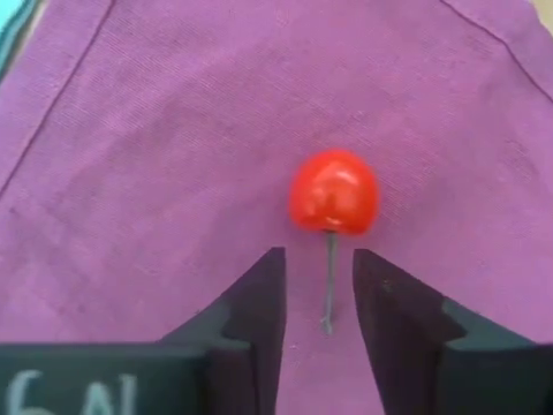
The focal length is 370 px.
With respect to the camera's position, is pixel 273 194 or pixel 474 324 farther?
pixel 273 194

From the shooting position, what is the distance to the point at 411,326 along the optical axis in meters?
0.07

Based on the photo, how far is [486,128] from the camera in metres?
0.12

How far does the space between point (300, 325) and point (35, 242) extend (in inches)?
3.22

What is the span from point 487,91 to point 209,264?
102 mm

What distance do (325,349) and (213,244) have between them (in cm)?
5.0

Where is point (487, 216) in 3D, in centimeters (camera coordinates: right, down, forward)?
(7.0, 0.3, 12.0)

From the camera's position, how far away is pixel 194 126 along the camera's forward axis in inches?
4.28

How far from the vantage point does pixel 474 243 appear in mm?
121

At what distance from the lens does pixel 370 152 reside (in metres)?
0.11

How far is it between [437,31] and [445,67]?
11mm

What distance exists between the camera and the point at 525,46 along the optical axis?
0.11m

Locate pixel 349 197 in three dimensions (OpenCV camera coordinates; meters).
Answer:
(0.020, -0.003, 0.100)

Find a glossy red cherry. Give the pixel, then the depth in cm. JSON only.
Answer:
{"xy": [333, 193], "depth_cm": 10.0}

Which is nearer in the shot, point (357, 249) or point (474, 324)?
point (474, 324)

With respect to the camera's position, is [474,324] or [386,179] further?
[386,179]

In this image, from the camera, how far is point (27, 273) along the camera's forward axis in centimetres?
11.0

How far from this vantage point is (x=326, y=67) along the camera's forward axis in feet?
0.36
